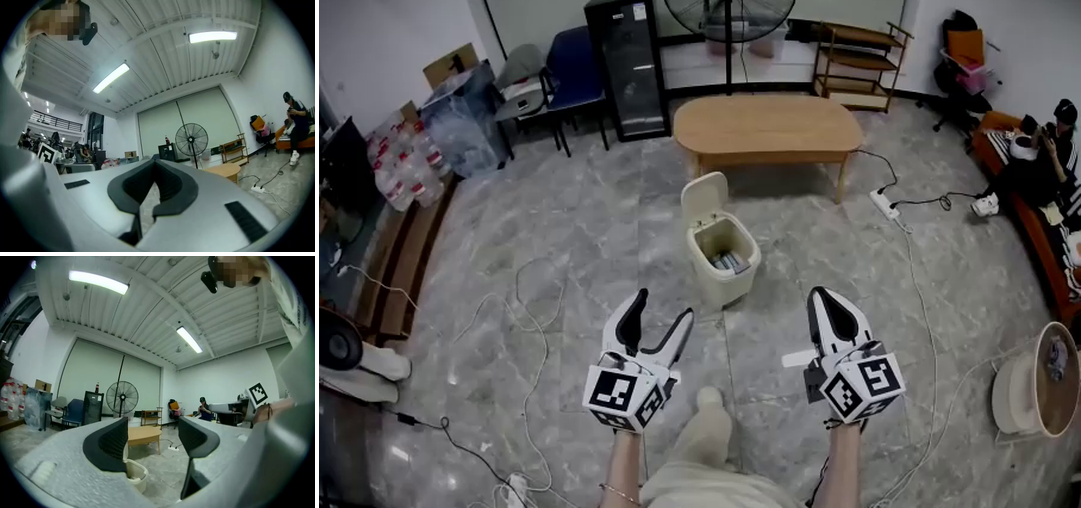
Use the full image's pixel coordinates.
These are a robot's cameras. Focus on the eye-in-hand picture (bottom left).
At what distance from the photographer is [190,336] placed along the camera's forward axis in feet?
5.084

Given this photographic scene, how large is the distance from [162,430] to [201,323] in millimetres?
3438

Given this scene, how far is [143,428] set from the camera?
1306 mm

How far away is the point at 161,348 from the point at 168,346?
0.293 m

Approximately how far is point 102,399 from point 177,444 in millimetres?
1924

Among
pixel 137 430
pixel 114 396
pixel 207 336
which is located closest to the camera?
pixel 137 430

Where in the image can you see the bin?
[136, 476]

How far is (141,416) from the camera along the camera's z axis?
2.275 meters

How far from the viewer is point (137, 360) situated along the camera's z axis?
2810 mm

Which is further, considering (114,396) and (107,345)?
(107,345)

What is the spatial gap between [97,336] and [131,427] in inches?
106.71

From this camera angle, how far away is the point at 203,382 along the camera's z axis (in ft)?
8.993

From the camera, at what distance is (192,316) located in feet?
4.331

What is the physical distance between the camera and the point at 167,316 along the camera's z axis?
1458 mm

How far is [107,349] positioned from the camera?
7.059 ft

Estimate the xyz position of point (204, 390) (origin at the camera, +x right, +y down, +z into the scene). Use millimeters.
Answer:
(1949, 354, 2647)

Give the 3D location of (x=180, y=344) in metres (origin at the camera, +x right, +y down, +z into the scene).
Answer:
(0.837, -1.274, 2.344)

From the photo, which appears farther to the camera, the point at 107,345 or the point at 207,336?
the point at 107,345
